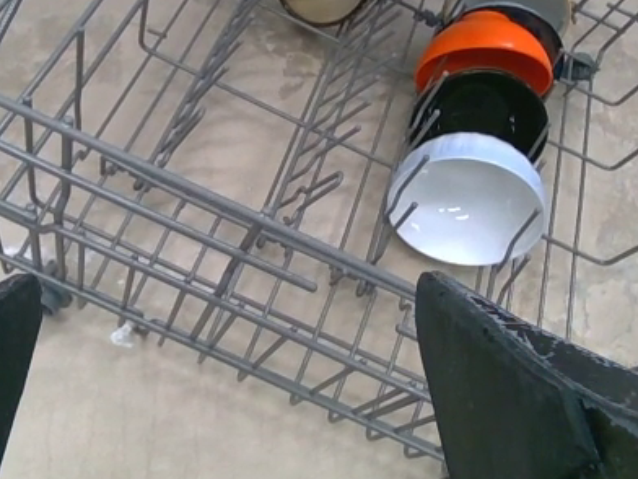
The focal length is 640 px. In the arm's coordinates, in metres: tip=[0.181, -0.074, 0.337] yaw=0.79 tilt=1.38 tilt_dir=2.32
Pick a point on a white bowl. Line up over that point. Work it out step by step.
White bowl: at (476, 191)
Where the gripper would land: (141, 466)
Gap right in the image ≈ 0.229 m
Gap up in the image ≈ 0.188 m
Image right, in the arm's axes = (cos(yaw), sin(yaw)) = (cos(0.79), sin(0.79)) = (0.704, 0.710)
Image up, in the arm's axes = (-sin(yaw), cos(yaw)) = (-0.710, 0.704)
Move = gap right × image right + gap up × image up = 0.229 × (0.704, 0.710) + 0.188 × (-0.710, 0.704) = (0.028, 0.295) m
Goal = tip + move = (0.181, -0.074) + (0.028, 0.295) = (0.209, 0.221) m
Distance to move = √(0.028² + 0.295²) = 0.296 m
Lined up before the move (within 0.02 m)? 0.296 ≥ 0.02, so no
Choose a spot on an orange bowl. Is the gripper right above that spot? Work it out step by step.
Orange bowl: at (484, 39)
Where the gripper would land: (141, 466)
Gap right in the image ≈ 0.235 m
Gap up in the image ≈ 0.305 m
Image right, in the arm's axes = (cos(yaw), sin(yaw)) = (cos(0.79), sin(0.79)) = (0.704, 0.710)
Image up, in the arm's axes = (-sin(yaw), cos(yaw)) = (-0.710, 0.704)
Move = gap right × image right + gap up × image up = 0.235 × (0.704, 0.710) + 0.305 × (-0.710, 0.704) = (-0.051, 0.382) m
Goal = tip + move = (0.181, -0.074) + (-0.051, 0.382) = (0.130, 0.308) m
Distance to move = √((-0.051)² + 0.382²) = 0.385 m
Lined up (within 0.02 m)? 0.385 ≥ 0.02, so no
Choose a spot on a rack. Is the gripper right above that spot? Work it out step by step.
Rack: at (103, 219)
Where the gripper would land: (141, 466)
Gap right in the image ≈ -0.047 m
Gap up in the image ≈ 0.178 m
Image right, in the arm's axes = (cos(yaw), sin(yaw)) = (cos(0.79), sin(0.79)) = (0.704, 0.710)
Image up, in the arm's axes = (-sin(yaw), cos(yaw)) = (-0.710, 0.704)
Move = gap right × image right + gap up × image up = -0.047 × (0.704, 0.710) + 0.178 × (-0.710, 0.704) = (-0.159, 0.092) m
Goal = tip + move = (0.181, -0.074) + (-0.159, 0.092) = (0.022, 0.018) m
Distance to move = √((-0.159)² + 0.092²) = 0.184 m
Lined up (within 0.02 m)? 0.184 ≥ 0.02, so no
